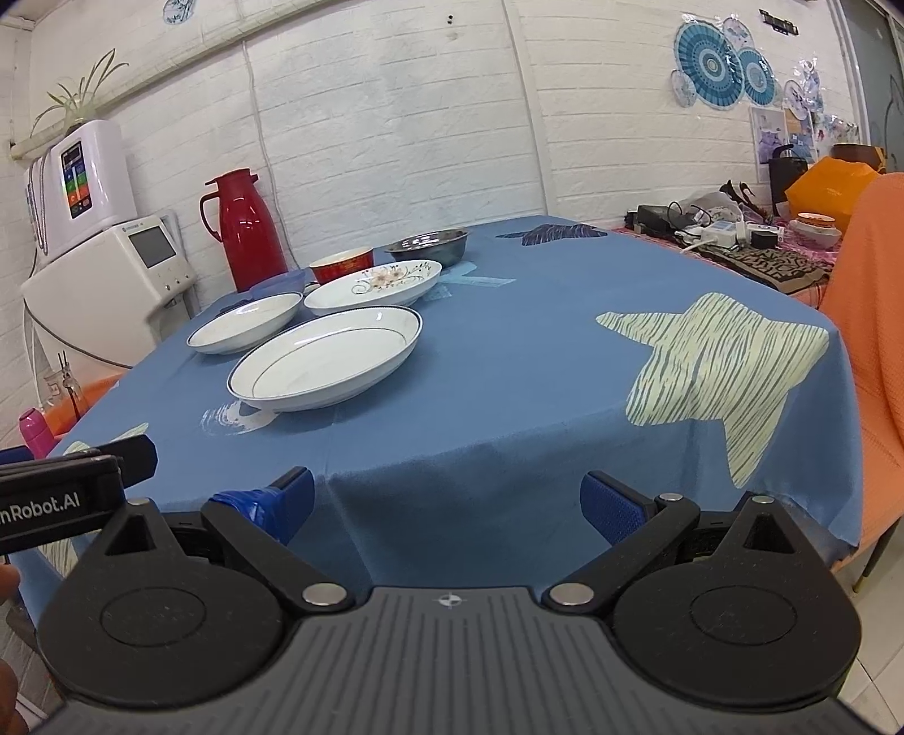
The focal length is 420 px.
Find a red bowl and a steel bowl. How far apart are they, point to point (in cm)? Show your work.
Red bowl: at (334, 266), depth ≈ 59.6 cm
Steel bowl: at (444, 246), depth ≈ 60.9 cm
Offset in the image plane ≈ 16.6 cm
Depth offset = 60.9 − 59.6 = 1.3 cm
Straight-line distance = √(offset in the image plane² + depth offset²) = √(16.6² + 1.3²) = 16.7 cm
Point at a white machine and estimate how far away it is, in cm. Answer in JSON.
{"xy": [111, 297], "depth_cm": 72.4}
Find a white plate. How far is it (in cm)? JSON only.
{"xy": [331, 358], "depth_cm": 38.2}
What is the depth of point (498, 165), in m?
0.989
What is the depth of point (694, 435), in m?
0.249
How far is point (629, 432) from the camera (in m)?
0.242
